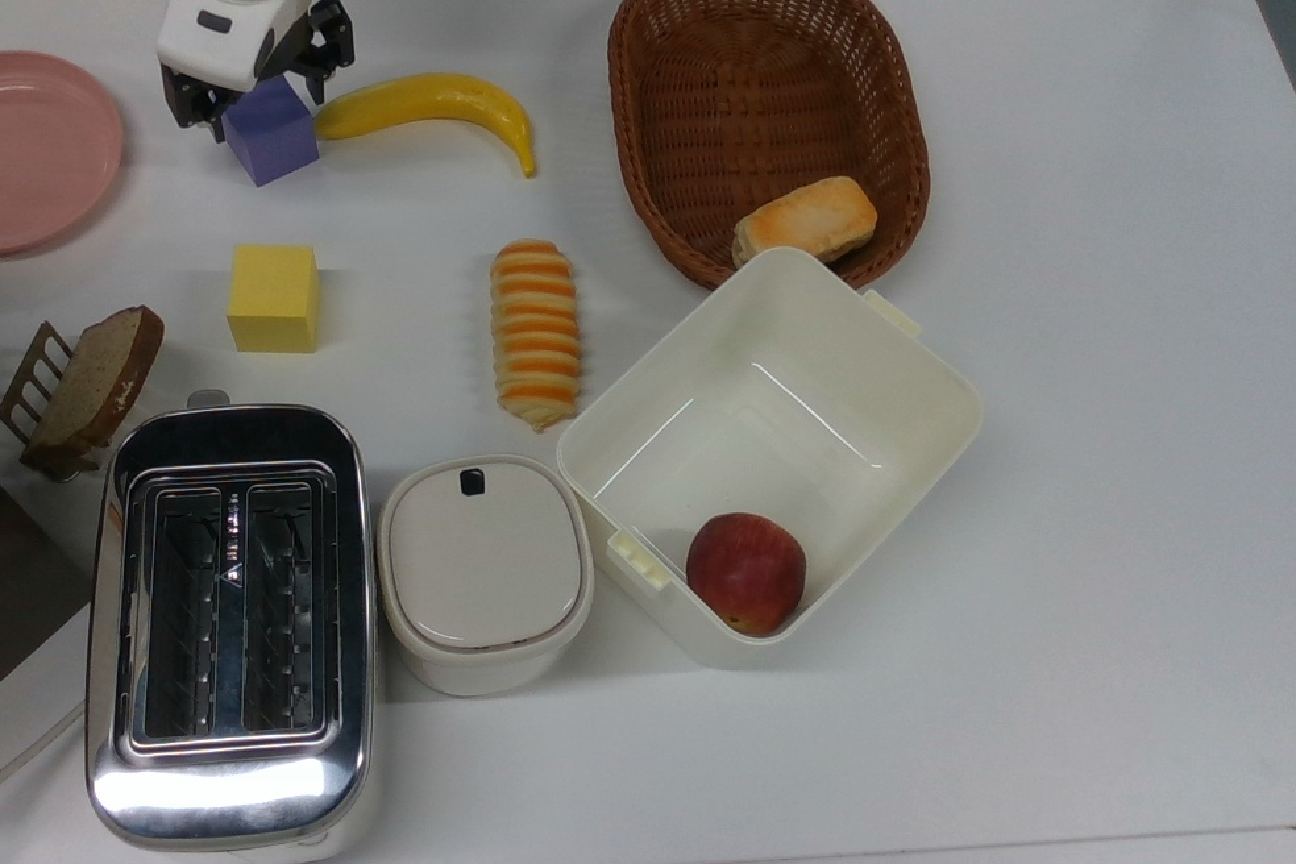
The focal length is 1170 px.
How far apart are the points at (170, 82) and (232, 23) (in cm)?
13.9
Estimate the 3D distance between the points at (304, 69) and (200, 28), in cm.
15.7
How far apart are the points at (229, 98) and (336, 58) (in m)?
0.096
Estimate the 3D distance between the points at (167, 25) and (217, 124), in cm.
17.4
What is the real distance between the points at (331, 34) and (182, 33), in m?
0.164
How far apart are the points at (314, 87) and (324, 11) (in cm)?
8.6
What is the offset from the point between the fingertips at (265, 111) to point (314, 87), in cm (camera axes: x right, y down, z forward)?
4.1, -1.8, -0.7
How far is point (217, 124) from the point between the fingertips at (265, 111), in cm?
5.4
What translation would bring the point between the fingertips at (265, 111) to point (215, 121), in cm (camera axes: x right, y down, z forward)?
-3.1, 1.9, -4.4
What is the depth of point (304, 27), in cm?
82.7
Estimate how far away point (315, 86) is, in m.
0.939
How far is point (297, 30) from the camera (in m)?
0.815
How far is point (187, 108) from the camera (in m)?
0.873
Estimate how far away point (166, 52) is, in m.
0.746
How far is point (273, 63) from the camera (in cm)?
83.0
